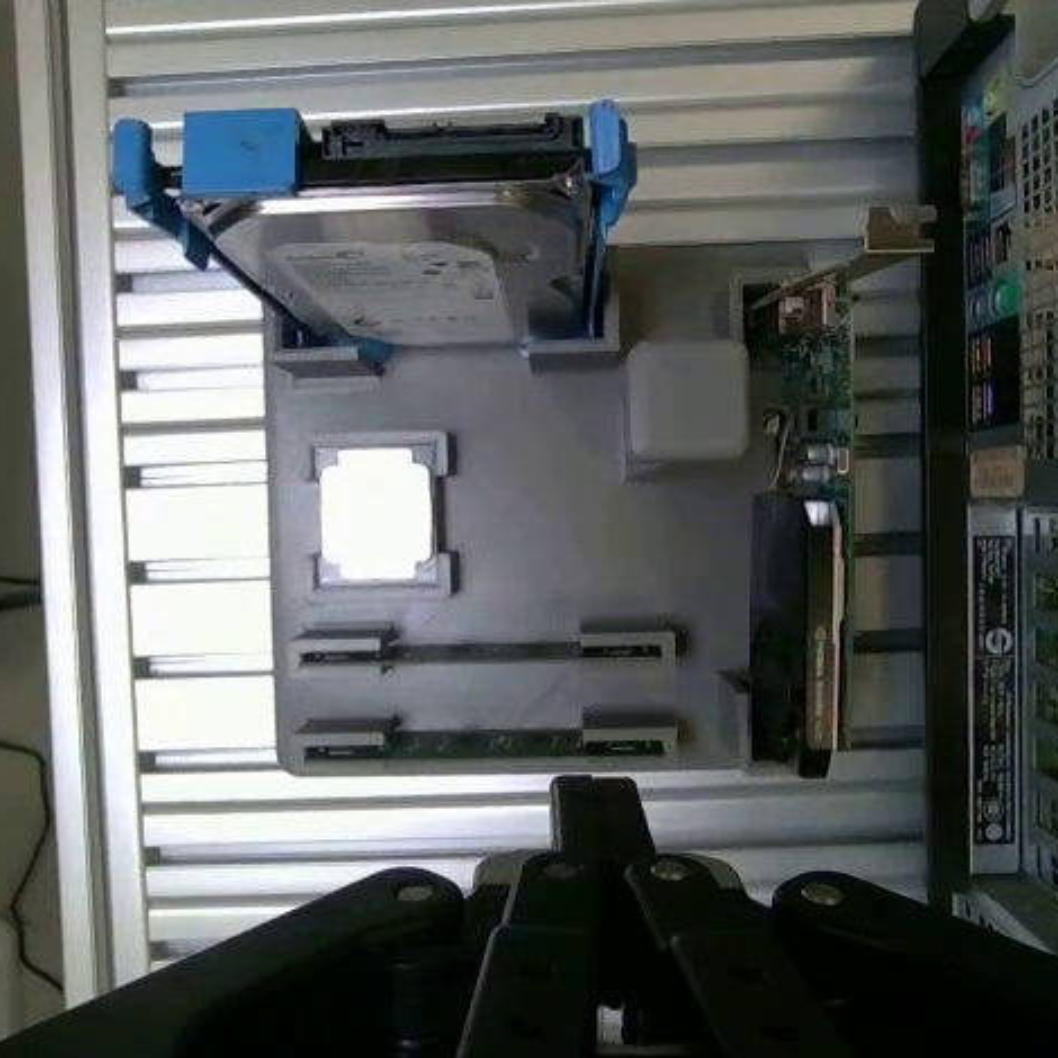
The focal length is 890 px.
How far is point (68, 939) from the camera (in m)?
0.371
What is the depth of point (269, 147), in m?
0.201
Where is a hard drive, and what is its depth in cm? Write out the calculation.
Pixel: (442, 235)
Edge pixels: (168, 231), (612, 223)
Size in the image = √((612 − 168)² + (231 − 223)²) = 444 px
True size ≈ 11.2 cm
Depth = focal length × true size ÷ size in the image = 890 × 11.2 ÷ 444 = 22.5 cm
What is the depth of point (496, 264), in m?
0.253
